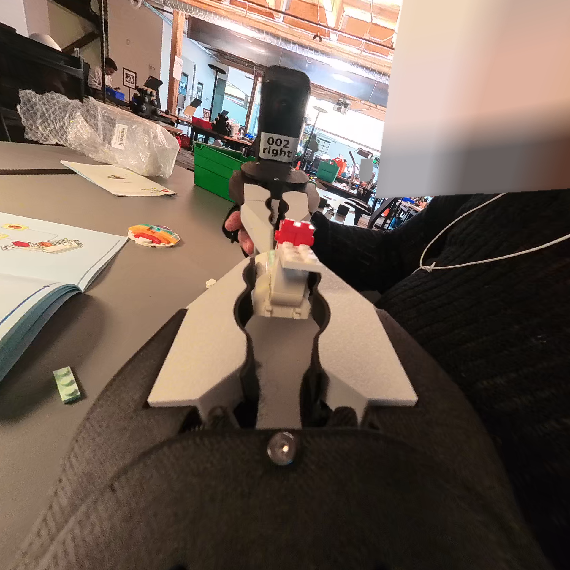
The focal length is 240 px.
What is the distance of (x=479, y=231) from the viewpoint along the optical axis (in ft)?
0.752

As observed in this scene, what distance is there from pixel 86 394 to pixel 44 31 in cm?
815.5

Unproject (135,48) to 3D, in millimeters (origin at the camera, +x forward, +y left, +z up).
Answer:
(4962, 3095, 4906)

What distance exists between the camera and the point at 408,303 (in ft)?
0.836

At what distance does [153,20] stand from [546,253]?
25.787ft

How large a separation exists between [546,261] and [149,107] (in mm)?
3890

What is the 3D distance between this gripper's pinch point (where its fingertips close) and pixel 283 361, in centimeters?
11.1

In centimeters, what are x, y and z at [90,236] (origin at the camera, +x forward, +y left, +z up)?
(28.7, 23.4, 5.8)

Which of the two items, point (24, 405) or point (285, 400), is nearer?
point (24, 405)

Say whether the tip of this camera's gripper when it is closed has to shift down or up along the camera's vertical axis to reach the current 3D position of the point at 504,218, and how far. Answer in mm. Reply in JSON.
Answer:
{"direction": "up", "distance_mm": 44}

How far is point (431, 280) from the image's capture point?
0.818ft

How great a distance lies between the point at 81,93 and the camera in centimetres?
163.9

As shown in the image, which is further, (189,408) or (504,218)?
(504,218)

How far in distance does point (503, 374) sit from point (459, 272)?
10.4 cm

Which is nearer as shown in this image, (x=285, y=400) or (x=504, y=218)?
(x=285, y=400)

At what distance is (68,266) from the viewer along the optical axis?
0.748 feet

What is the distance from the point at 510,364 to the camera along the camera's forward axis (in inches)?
5.87

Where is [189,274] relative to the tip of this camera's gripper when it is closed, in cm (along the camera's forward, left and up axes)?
(13.8, 11.6, -0.2)

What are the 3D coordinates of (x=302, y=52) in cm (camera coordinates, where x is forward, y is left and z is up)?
(485.2, -35.2, 470.7)

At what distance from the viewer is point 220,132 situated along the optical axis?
4.114 metres

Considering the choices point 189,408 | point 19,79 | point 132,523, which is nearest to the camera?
point 132,523

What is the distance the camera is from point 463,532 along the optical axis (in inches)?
1.57

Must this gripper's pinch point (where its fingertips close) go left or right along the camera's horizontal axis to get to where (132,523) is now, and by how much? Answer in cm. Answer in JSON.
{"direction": "left", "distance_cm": 2.6}

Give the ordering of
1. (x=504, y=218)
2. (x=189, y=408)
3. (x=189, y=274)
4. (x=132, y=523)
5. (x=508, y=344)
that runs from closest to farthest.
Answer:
1. (x=132, y=523)
2. (x=189, y=408)
3. (x=508, y=344)
4. (x=504, y=218)
5. (x=189, y=274)

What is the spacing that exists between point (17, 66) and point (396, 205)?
517.9cm

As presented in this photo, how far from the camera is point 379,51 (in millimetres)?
4438

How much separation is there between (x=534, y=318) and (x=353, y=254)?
0.816 feet
